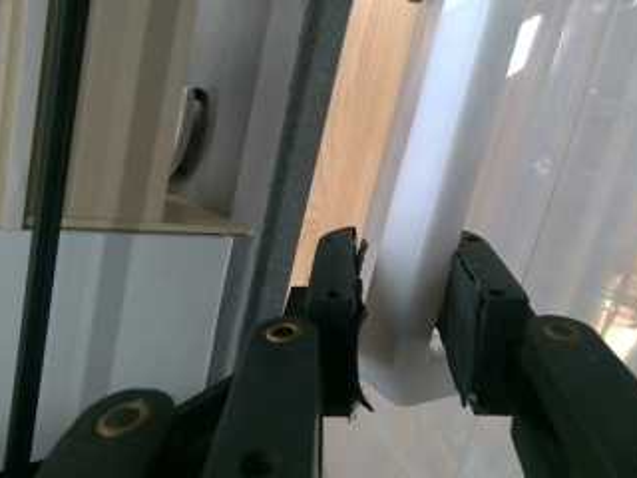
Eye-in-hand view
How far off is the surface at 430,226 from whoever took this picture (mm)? 89 mm.
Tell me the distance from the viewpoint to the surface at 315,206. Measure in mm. 479 mm.
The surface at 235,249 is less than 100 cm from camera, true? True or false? False.
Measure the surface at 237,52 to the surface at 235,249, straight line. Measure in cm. 76.4 cm.
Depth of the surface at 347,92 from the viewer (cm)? 45.2 cm.
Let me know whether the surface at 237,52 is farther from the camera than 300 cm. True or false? False.
